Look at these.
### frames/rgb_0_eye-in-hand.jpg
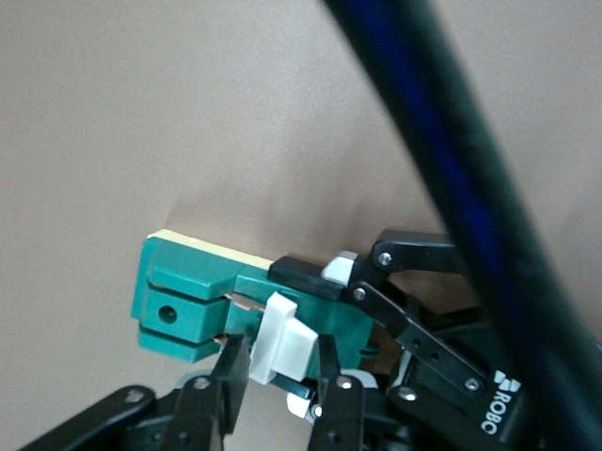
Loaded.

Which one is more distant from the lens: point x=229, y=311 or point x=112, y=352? Point x=112, y=352.
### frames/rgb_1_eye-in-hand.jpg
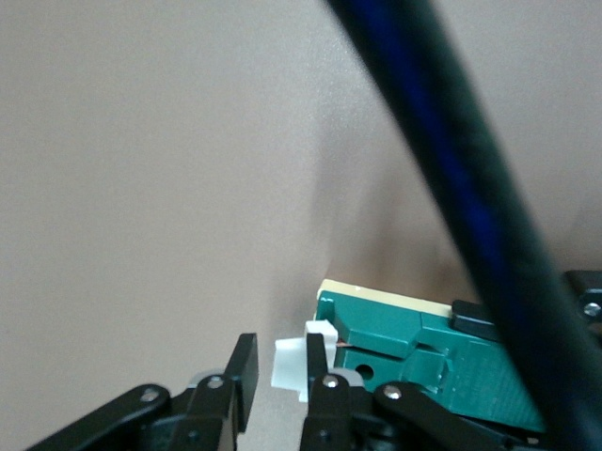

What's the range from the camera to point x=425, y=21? 16.3 cm.
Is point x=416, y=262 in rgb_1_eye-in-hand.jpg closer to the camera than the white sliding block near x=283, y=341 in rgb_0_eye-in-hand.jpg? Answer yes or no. No.
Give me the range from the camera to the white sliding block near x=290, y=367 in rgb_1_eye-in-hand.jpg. 14.6 cm.
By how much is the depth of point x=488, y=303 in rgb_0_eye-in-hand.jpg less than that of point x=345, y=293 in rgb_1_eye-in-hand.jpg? 4.7 cm.
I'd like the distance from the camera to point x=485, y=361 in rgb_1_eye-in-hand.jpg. 16.3 cm.
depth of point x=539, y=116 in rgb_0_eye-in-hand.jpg 16.5 cm.
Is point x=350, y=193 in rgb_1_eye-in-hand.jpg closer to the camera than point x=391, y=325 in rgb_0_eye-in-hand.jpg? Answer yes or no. No.
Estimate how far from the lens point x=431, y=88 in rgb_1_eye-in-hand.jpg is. 16.7 cm.
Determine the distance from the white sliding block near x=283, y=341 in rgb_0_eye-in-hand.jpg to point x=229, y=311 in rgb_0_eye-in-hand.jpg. 3.1 cm.
